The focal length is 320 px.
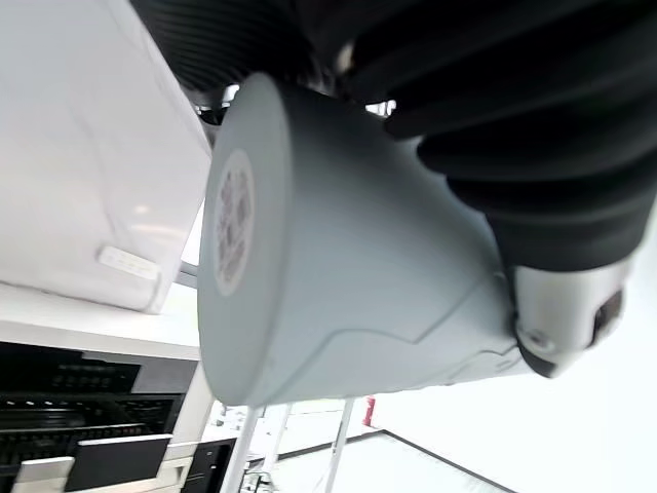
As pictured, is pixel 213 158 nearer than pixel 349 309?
No

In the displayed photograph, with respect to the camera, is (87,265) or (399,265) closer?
(399,265)

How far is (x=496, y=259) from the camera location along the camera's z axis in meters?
0.087

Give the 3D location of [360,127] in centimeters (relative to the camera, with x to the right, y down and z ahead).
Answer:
(0.6, -3.1, 7.2)

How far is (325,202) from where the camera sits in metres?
0.063

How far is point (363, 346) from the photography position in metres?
0.072

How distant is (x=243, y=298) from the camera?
0.072 m

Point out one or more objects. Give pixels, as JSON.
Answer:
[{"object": "cup", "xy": [330, 267]}]

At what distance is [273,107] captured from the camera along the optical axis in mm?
65

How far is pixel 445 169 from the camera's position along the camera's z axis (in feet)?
0.212

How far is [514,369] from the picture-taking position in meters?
0.108

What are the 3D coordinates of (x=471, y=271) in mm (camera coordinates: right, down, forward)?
(35, 2, 83)

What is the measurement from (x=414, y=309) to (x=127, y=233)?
1.268 m

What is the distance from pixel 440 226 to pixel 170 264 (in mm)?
1336

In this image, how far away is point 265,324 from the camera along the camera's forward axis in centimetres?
6.3

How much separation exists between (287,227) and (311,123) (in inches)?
0.88

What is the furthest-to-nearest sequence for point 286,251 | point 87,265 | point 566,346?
point 87,265
point 566,346
point 286,251
